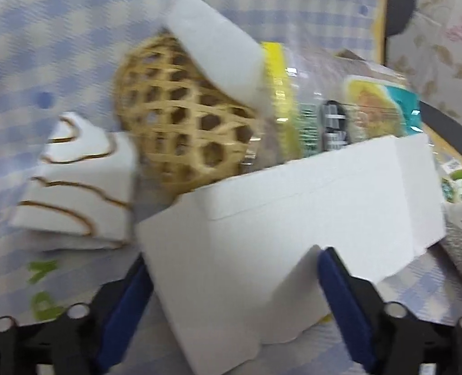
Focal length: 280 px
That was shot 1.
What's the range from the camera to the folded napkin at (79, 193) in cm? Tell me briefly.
Somewhere near 14.7 cm.
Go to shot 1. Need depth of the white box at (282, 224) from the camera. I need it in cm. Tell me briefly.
Depth: 10.9 cm.
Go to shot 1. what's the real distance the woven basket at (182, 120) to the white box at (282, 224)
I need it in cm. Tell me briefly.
Straight line: 7.5 cm.
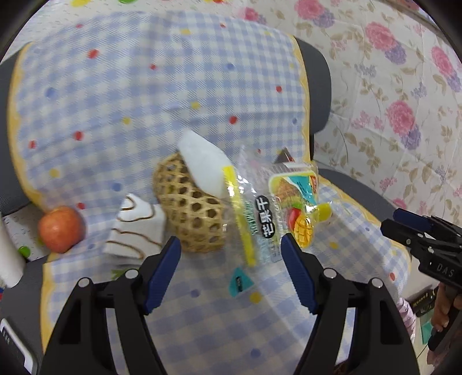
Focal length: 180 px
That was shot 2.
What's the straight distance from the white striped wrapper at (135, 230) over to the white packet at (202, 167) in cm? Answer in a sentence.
The distance is about 11.7 cm.
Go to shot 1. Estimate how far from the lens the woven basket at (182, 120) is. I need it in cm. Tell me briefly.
14.2 cm from the camera.
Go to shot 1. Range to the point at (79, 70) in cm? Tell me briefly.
17.5 cm.
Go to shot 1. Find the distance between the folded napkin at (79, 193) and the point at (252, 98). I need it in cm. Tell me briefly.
~11.1 cm
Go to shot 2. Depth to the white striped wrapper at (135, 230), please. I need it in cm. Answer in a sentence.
The camera is 20.0 cm from the white striped wrapper at (135, 230).
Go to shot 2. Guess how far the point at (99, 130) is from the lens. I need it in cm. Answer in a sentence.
The camera is 17.2 cm from the point at (99, 130).
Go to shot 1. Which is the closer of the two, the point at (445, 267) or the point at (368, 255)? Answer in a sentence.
The point at (368, 255) is closest.
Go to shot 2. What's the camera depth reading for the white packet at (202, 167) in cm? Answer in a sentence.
I'd estimate 19.2 cm.
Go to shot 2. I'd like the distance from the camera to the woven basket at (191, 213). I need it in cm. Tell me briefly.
About 17.7 cm.
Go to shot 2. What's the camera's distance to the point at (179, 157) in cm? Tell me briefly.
Close to 24.9 cm.
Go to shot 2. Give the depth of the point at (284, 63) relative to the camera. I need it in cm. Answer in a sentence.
It's 29.2 cm away.
